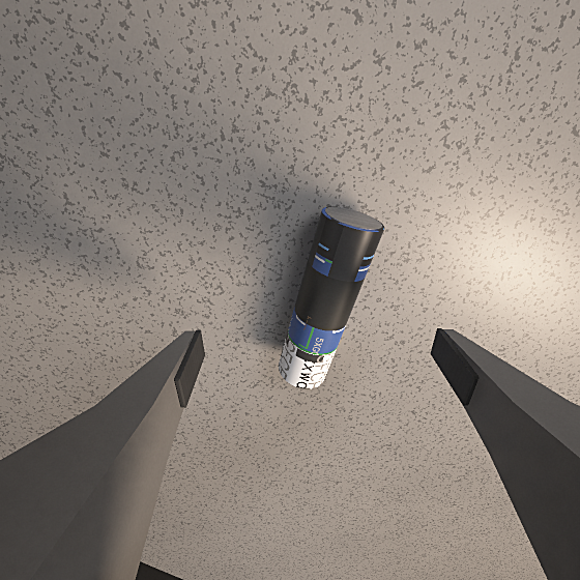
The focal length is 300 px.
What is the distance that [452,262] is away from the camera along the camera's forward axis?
119mm

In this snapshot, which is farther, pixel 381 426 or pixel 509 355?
pixel 381 426

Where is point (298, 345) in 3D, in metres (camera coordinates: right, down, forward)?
(0.003, 0.021, 0.115)

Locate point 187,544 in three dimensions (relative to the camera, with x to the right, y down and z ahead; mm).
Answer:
(-83, 207, 248)

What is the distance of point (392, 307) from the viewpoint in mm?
130

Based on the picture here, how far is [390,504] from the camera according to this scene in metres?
0.222

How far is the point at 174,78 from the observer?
8.6cm

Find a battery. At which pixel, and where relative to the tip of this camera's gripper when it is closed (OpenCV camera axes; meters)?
(327,293), offset (0.003, -0.016, -0.001)

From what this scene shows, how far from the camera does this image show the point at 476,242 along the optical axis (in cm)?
11.5

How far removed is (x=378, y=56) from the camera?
0.279 feet

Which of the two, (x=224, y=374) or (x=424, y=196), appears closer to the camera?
(x=424, y=196)

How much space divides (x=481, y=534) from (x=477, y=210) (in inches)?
11.35

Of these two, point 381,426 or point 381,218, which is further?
point 381,426

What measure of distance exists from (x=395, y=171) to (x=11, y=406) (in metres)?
0.211

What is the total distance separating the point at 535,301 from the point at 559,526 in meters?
0.100

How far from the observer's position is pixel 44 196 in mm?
102

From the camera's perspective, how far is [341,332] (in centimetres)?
11.4

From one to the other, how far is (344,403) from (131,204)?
0.135 metres
